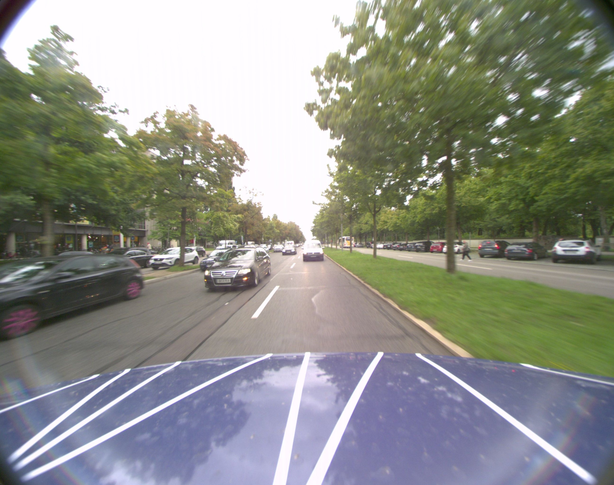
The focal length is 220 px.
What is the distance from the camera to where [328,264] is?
1568 cm

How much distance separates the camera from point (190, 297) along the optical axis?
7235 millimetres

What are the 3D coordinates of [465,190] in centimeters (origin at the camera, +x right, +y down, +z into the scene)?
(1738, -602, 2388)

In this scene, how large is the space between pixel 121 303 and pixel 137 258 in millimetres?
11990

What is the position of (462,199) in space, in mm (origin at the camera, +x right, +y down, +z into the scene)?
(20278, -5933, 28276)

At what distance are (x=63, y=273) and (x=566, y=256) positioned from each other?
2479 centimetres

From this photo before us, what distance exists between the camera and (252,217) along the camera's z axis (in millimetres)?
27968

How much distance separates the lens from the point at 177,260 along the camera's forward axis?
51.2 ft

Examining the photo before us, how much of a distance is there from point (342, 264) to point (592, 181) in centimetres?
1638

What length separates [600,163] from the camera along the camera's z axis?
12063 millimetres

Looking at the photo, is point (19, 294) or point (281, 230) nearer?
point (19, 294)

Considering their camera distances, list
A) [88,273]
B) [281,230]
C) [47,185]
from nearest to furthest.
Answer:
[88,273], [47,185], [281,230]

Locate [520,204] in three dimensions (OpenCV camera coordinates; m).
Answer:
(20.63, -3.88, 20.99)

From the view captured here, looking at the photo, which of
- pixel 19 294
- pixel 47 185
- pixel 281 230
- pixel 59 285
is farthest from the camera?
pixel 281 230

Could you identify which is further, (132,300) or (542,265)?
(542,265)

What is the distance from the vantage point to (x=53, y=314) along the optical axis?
4.54 meters

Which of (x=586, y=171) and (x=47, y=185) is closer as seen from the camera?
(x=47, y=185)

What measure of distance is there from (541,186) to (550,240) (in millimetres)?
18464

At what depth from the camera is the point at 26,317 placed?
161 inches

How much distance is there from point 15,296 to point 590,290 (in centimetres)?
1474

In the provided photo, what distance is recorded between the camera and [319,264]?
51.7ft

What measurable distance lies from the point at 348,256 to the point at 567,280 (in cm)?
1346

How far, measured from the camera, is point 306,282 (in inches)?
350
